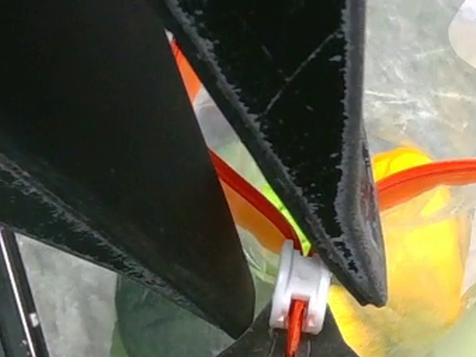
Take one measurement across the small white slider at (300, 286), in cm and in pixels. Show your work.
True size: about 1.1 cm
Opposite edges: (276, 283), (327, 291)
Apparent size = sqrt((327 - 276)^2 + (291 - 283)^2) = 52 px
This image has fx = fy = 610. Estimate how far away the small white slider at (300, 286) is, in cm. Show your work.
Depth = focal length * true size / apparent size = 610 * 1.1 / 52 = 12.9 cm
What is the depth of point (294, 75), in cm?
6.8
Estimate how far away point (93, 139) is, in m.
0.088
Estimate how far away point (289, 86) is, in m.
0.069
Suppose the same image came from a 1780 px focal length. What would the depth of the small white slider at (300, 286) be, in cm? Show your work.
Depth = focal length * true size / apparent size = 1780 * 1.1 / 52 = 37.7 cm
